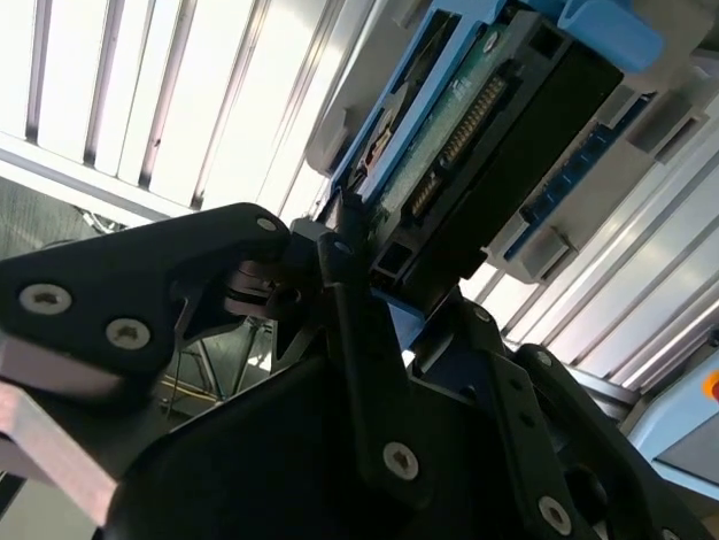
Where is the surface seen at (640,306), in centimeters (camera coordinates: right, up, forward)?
(23.9, -3.1, 38.6)

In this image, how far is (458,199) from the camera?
109 mm

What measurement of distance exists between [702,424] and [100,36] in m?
0.575

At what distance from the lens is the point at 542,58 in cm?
9.3

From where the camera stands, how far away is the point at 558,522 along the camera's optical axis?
69mm

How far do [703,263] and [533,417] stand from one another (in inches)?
14.47

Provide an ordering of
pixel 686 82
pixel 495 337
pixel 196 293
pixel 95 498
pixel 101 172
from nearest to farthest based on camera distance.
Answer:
pixel 95 498
pixel 196 293
pixel 495 337
pixel 686 82
pixel 101 172

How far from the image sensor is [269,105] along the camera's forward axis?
30.4 centimetres

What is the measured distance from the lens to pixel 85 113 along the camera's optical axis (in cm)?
30.8

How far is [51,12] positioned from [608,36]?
324 mm

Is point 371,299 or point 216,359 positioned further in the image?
point 216,359

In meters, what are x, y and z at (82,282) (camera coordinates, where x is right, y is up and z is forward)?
(-0.044, -0.002, 0.071)

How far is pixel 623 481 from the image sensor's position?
90 mm

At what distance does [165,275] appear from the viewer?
0.081 meters

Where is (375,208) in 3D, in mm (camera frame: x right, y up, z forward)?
(5, 19, 140)

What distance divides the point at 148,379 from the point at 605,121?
306mm

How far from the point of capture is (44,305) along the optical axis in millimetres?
65

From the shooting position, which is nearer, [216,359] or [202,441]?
[202,441]

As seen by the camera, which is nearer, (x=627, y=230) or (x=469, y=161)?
(x=469, y=161)

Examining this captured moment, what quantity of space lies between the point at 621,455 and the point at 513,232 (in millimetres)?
240

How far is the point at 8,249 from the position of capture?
133.6 cm

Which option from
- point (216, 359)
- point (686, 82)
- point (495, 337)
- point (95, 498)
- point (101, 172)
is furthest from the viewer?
point (216, 359)

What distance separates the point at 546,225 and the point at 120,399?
0.326m
